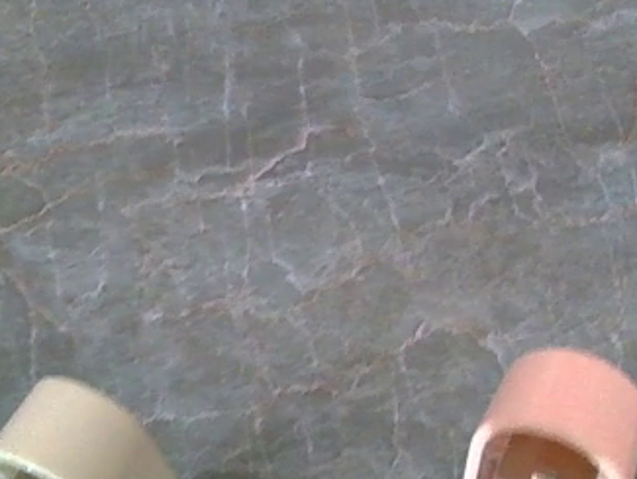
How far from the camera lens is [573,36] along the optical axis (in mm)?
183

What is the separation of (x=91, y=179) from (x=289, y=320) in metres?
0.072

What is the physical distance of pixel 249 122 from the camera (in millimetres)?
204

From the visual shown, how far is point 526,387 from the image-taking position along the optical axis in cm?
10.7

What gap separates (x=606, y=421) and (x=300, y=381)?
90mm

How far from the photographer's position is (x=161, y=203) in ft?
0.674

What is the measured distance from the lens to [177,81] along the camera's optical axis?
0.215 meters

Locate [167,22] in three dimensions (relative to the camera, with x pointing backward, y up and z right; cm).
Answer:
(-22.1, 6.1, -4.3)

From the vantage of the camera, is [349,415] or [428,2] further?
[428,2]

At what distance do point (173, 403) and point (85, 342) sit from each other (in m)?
0.031

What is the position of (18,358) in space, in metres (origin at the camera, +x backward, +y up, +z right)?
(-0.206, -0.032, -0.080)

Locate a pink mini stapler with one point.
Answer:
[557, 460]

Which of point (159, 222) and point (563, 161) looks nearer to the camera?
point (563, 161)

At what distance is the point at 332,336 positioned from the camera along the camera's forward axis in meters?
0.181

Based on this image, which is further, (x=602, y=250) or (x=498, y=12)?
(x=498, y=12)

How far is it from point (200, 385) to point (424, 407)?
5.6cm

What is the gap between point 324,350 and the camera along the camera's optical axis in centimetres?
18.1

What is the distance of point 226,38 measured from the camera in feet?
0.700
